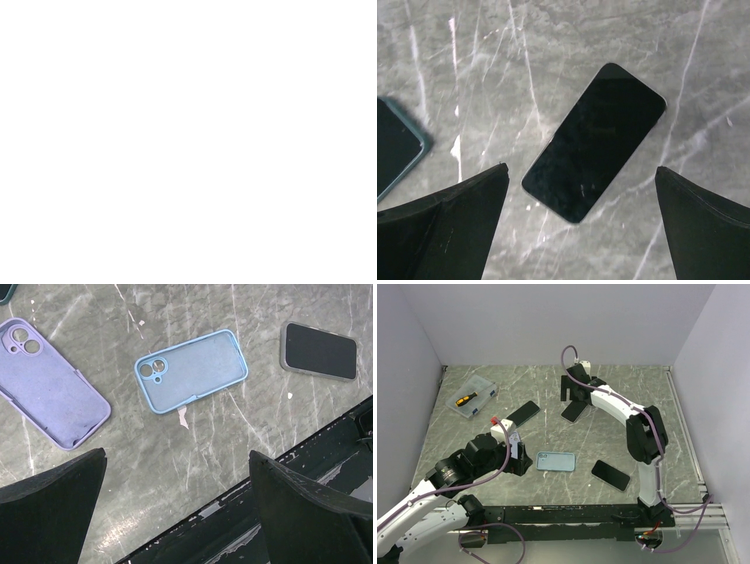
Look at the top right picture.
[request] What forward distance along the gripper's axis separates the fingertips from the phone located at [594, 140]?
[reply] 6.9 centimeters
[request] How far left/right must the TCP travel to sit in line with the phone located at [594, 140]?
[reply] 1.0 centimeters to the right
